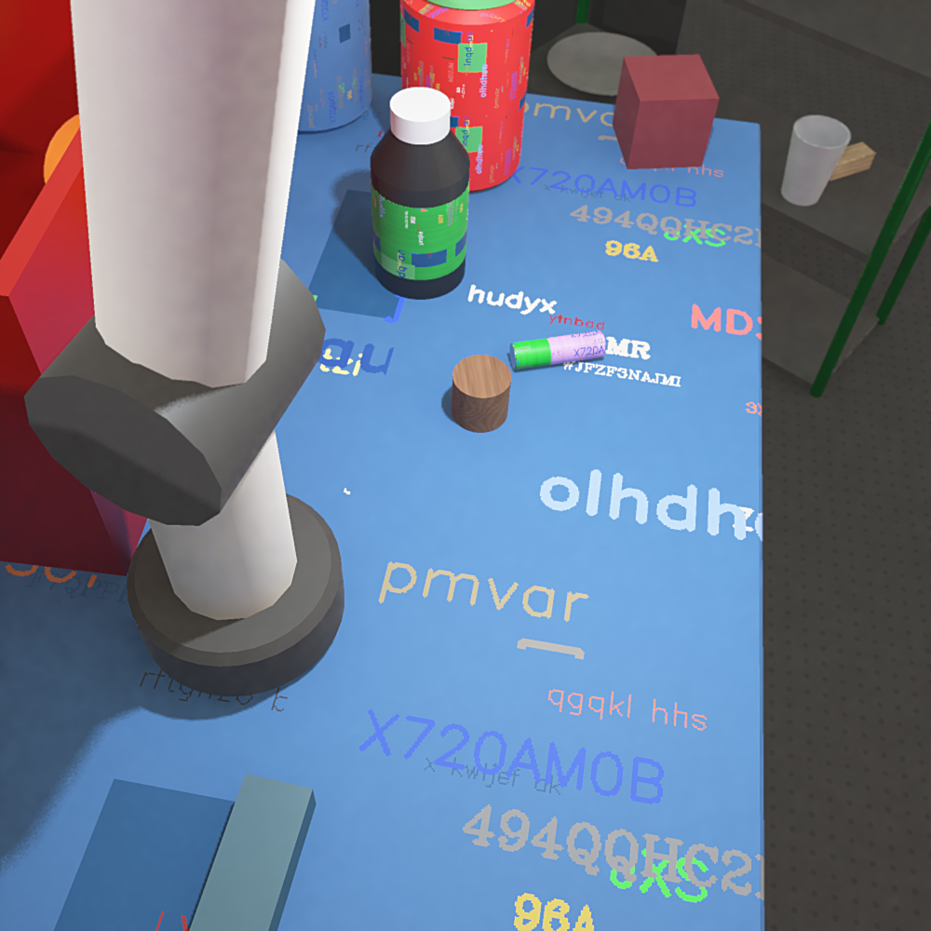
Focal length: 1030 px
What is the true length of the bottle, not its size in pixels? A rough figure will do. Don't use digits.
one hundred fourteen millimetres
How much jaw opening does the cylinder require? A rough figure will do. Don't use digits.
twenty-eight millimetres
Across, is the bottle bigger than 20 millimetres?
yes
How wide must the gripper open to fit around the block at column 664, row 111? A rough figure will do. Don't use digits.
sixty-eight millimetres
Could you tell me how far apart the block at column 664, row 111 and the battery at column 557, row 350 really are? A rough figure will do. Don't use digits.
one hundred ninety-five millimetres
